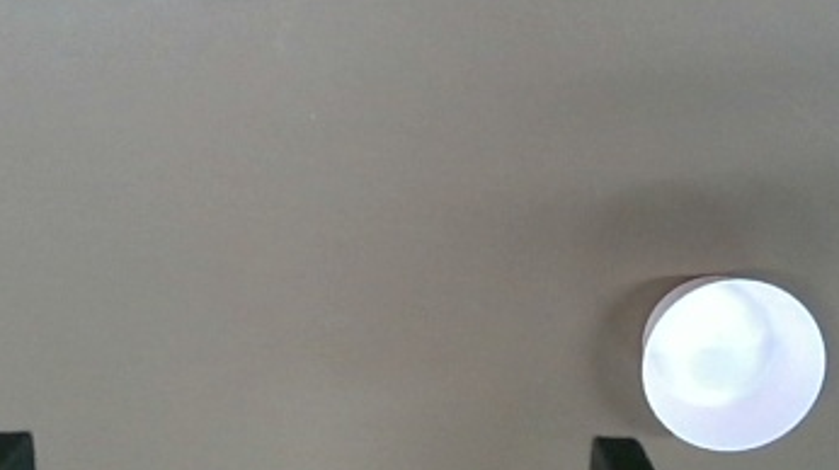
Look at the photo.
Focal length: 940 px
width (the pink bowl) - 12.1 centimetres
